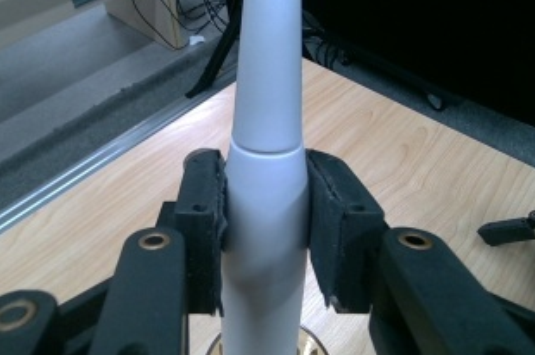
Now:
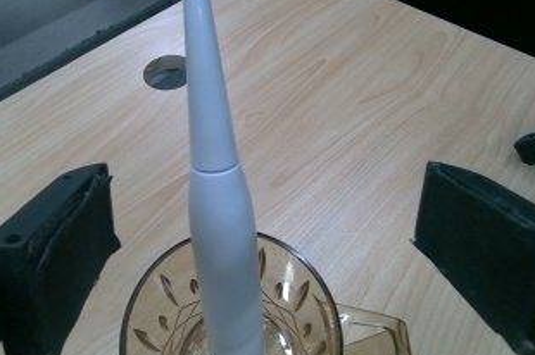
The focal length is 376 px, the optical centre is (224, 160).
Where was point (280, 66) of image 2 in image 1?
hidden
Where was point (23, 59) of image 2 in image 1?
[54, 115]
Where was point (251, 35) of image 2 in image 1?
hidden
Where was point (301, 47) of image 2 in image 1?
[309, 141]
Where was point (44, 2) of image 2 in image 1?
[73, 62]
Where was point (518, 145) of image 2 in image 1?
[480, 232]
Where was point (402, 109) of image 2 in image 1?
[391, 197]
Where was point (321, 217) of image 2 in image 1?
hidden
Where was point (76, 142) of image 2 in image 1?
[134, 224]
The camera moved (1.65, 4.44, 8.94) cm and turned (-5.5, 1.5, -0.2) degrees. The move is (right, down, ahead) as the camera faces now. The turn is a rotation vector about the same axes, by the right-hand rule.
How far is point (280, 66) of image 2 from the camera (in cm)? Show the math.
Same point in image 1: hidden, so can't triangulate
Estimated depth ≈ 35.6 cm
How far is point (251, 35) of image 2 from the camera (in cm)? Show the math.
Same point in image 1: hidden, so can't triangulate
Estimated depth ≈ 38.6 cm
